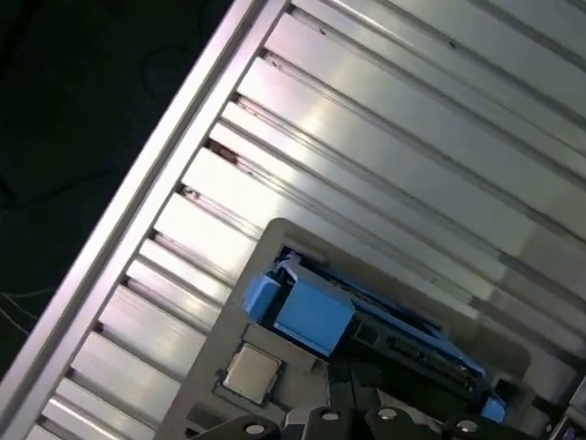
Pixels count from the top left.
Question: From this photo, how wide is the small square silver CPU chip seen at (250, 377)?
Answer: Roughly 0.034 metres

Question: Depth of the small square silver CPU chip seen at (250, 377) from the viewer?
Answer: Roughly 0.320 metres

